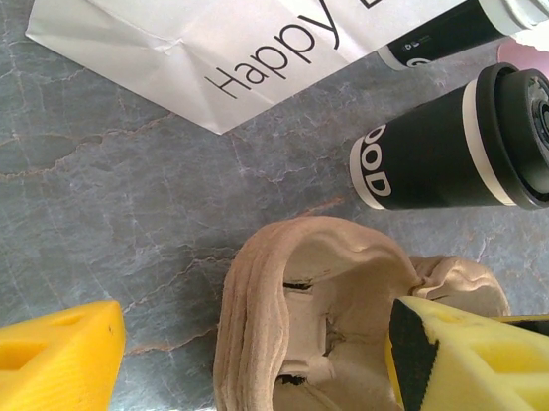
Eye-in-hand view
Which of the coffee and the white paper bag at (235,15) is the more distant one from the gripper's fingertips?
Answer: coffee
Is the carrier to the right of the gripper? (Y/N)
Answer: Y
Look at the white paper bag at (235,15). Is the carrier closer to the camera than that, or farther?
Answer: farther
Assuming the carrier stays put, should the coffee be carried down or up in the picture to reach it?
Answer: down
